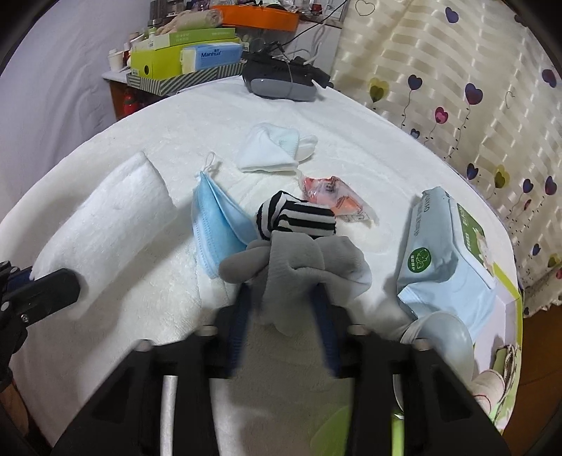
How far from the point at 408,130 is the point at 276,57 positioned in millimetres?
422

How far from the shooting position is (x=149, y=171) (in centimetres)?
8.6

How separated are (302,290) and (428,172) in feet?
1.14

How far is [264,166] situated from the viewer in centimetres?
19.1

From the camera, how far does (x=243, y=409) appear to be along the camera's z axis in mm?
102

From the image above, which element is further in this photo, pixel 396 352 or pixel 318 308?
pixel 318 308

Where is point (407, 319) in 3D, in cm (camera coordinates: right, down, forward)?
(11.1, 7.3, 15.5)

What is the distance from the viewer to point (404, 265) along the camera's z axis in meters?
0.17

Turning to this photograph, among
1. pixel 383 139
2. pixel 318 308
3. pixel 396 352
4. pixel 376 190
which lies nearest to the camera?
pixel 396 352

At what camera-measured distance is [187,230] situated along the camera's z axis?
164 mm

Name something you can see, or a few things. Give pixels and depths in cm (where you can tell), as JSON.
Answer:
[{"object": "wipes pack", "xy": [446, 260], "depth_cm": 12.3}, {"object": "striped sock", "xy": [295, 218], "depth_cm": 13.9}, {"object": "green-rimmed box", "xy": [506, 305]}, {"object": "grey sock", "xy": [299, 267], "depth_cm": 10.9}]

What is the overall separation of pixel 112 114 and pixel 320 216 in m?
1.15

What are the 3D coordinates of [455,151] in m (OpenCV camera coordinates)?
(0.536, -0.255, 0.460)

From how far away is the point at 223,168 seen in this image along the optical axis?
0.21m

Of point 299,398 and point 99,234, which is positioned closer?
point 99,234

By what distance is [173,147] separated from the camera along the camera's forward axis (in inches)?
8.59

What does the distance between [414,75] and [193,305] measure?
2.160ft

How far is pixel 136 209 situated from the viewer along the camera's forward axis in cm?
8.7
